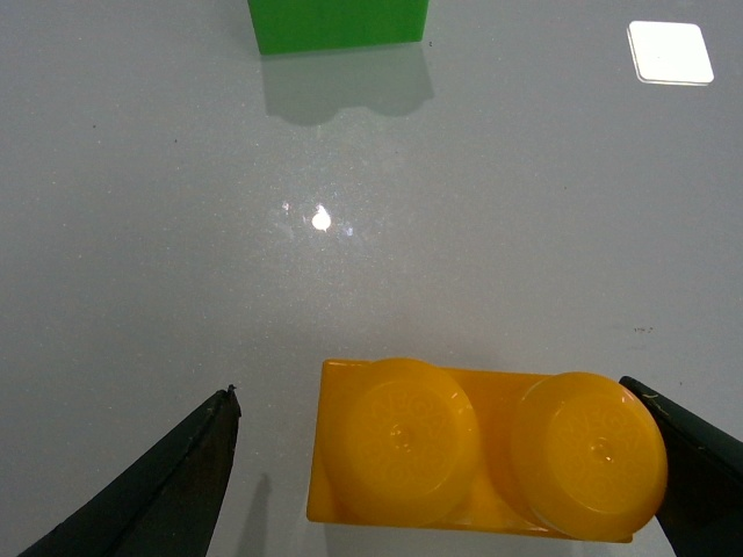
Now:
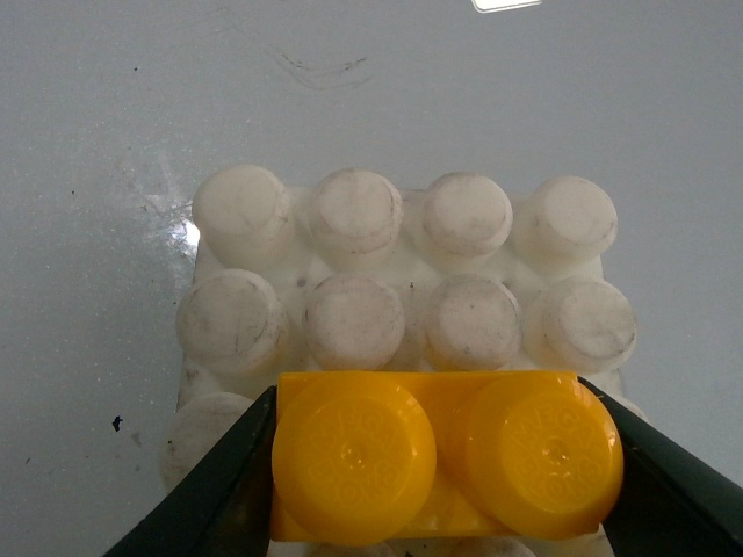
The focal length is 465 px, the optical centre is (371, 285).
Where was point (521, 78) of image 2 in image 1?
out of view
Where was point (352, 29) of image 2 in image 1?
out of view
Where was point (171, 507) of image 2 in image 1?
on the gripper
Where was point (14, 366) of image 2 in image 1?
out of view
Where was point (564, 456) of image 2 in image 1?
moved
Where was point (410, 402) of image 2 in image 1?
moved
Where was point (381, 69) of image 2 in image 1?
out of view
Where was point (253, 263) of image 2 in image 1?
out of view
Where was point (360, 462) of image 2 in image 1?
moved
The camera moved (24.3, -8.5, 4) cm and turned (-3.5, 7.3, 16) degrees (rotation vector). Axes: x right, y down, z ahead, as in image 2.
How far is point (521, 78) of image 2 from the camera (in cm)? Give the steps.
Match in image 1: out of view, so can't triangulate
Depth ~ 18.3 cm
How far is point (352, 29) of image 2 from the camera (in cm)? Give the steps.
Match in image 1: out of view, so can't triangulate
Depth ~ 18.6 cm
